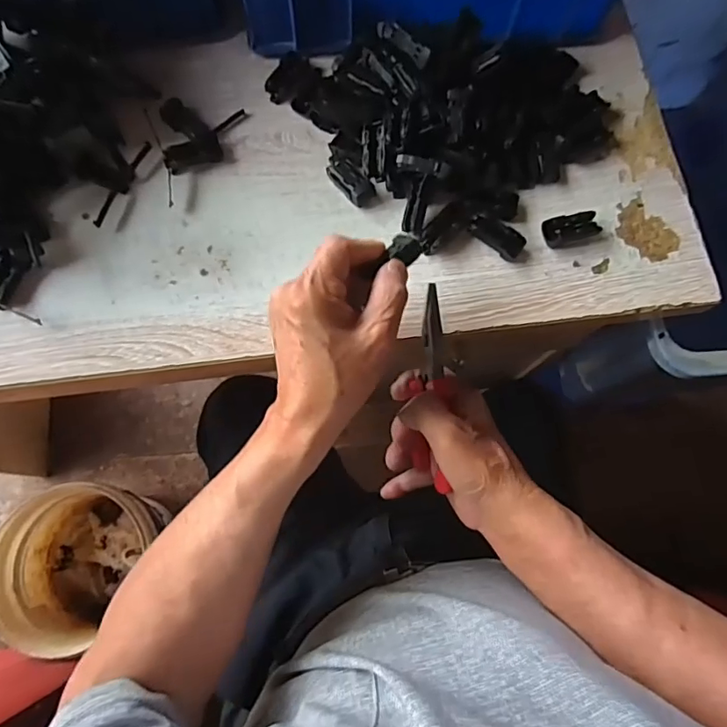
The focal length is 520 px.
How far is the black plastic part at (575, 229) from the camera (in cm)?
43.2
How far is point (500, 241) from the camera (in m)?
0.421
